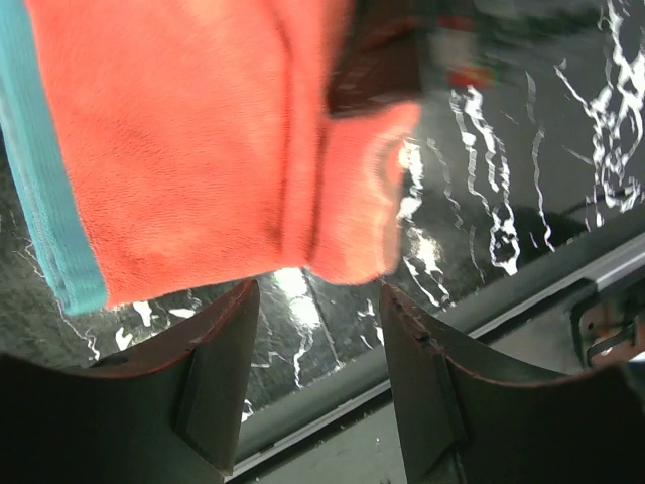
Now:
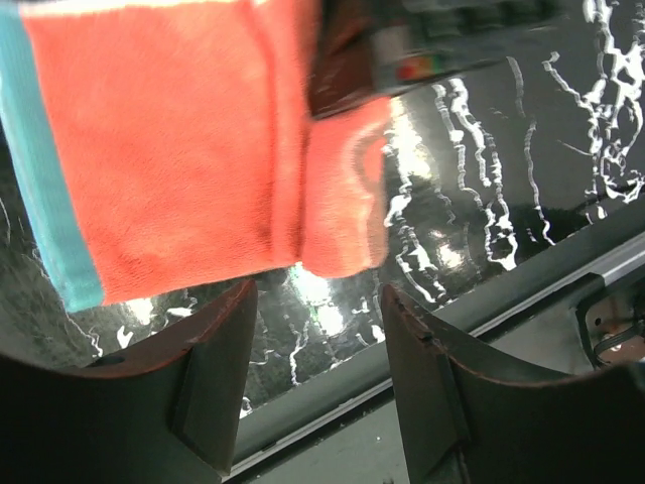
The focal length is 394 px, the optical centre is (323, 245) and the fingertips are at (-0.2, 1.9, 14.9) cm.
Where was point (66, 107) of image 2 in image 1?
[68, 91]
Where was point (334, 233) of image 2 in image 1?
[348, 237]
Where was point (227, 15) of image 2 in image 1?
[247, 1]
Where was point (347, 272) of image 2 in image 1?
[358, 277]
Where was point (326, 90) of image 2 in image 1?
[349, 88]
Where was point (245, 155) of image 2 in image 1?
[258, 152]
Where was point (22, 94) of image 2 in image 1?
[20, 73]
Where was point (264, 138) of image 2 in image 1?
[280, 135]
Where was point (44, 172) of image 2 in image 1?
[44, 162]
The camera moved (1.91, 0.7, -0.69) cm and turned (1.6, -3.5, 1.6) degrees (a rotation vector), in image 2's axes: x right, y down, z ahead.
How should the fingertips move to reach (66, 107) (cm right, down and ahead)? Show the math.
In image 1: (68, 91)
Lens distortion: small
Without the rotation = (68, 91) rotated by (-1.6, 3.5, -1.6) degrees = (99, 115)
Disparity in x = 99 - 66 = 33 px
Pixels from centre = 99 - 323 = -224 px
Depth = (focal length * move right - pixels from centre * move ahead) / disparity = (394 * 1.91 - (-224) * (-0.69)) / 33 = (752.54 - 154.56) / 33 = 597.98 / 33 = 18.1 cm
Right of the camera: about -12.0 cm
Down from the camera: about -6.4 cm
Offset = (right, down, depth) - fingertips = (-12.0, -6.4, 18.1) - (-0.2, 1.9, 14.9) = (-11.8, -8.3, 3.2) cm
Would the fingertips close on that exact spot? no
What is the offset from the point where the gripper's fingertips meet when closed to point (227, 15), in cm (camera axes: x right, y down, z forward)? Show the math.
In image 1: (247, 1)
Lens distortion: small
Without the rotation = (247, 1) rotated by (-1.6, 3.5, -1.6) degrees = (266, 20)
Disparity in x = 266 - 227 = 39 px
Pixels from centre = 266 - 323 = -57 px
Depth = (focal length * move right - pixels from centre * move ahead) / disparity = (394 * 1.91 - (-57) * (-0.69)) / 39 = (752.54 - 39.33) / 39 = 713.21 / 39 = 18.3 cm
Right of the camera = (x - centre x) * depth / focal length = (227 - 323) * 18.3 / 394 = -4.5 cm
Down from the camera = (y - centre y) * depth / focal length = (15 - 245) * 18.3 / 394 = -10.7 cm
Offset = (right, down, depth) - fingertips = (-4.5, -10.7, 18.3) - (-0.2, 1.9, 14.9) = (-4.3, -12.6, 3.4) cm
Would the fingertips close on that exact spot? no
